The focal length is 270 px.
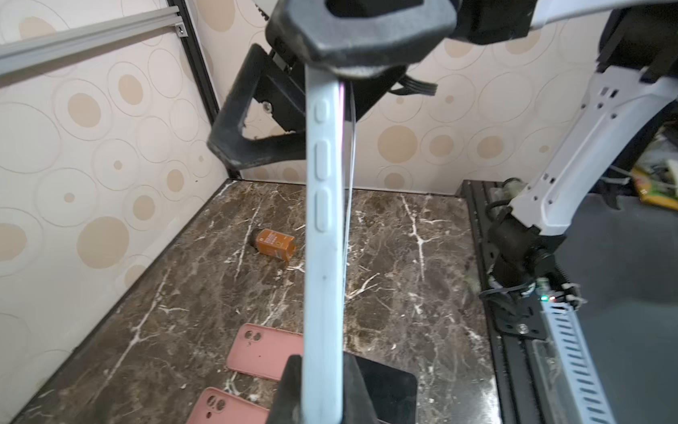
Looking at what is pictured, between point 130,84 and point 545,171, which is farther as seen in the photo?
point 130,84

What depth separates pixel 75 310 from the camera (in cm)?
50.0

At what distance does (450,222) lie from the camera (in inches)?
25.69

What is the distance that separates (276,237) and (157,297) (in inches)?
10.90

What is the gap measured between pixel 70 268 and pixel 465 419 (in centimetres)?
71.8

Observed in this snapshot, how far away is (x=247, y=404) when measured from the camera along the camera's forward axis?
0.396m

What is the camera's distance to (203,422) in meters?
0.381

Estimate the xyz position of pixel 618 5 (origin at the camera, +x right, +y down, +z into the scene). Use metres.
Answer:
(0.224, -0.155, 0.238)

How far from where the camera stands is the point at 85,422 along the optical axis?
38.7 cm

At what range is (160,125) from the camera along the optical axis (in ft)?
2.127

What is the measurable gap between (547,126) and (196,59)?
879 mm

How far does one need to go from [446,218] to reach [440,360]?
12.54 inches

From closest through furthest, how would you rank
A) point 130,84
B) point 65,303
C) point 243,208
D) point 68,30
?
point 68,30, point 65,303, point 130,84, point 243,208

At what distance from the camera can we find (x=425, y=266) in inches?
22.30

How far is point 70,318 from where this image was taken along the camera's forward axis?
0.491 m

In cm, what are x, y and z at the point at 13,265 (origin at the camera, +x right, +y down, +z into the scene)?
(-54.0, 8.2, 40.6)

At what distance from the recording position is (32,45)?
38.4 centimetres

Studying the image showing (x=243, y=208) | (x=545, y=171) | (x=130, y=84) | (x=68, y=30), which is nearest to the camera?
(x=545, y=171)

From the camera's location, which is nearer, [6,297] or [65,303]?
[6,297]

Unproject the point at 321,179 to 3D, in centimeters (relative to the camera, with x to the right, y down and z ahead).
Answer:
(-0.5, -0.9, 7.9)

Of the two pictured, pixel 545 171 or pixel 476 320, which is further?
pixel 476 320

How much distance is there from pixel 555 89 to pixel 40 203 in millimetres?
1013

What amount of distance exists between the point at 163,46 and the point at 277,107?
703 millimetres
